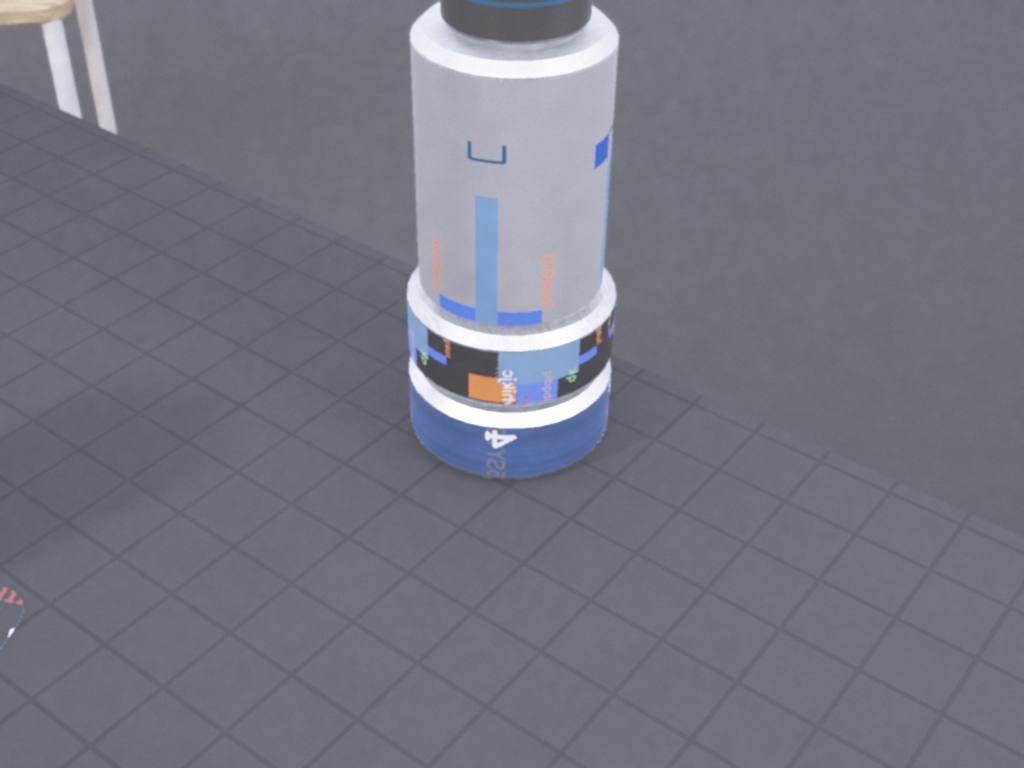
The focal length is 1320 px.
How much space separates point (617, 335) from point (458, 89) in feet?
5.249

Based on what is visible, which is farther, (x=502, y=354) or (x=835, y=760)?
(x=502, y=354)

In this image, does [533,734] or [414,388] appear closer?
[533,734]

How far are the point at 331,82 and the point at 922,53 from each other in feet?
4.239

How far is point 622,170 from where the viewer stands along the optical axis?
2.455 metres

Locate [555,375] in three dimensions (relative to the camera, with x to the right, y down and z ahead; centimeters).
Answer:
(1.7, -0.3, 51.5)

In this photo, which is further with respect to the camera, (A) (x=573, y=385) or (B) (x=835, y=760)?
(A) (x=573, y=385)

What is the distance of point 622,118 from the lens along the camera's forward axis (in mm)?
2626

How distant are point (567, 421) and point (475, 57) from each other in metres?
0.156

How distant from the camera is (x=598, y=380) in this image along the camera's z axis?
0.542 metres

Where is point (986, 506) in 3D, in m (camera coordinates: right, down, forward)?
(0.627, 0.162, 1.740)

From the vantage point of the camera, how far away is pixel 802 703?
17.89 inches

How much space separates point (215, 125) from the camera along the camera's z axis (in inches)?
101.54

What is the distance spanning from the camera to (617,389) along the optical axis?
0.593 m

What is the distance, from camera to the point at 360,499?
0.533 metres

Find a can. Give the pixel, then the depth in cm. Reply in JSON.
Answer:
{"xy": [512, 173], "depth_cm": 46.1}

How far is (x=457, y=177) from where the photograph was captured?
0.468 meters

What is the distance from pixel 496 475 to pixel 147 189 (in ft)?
1.020
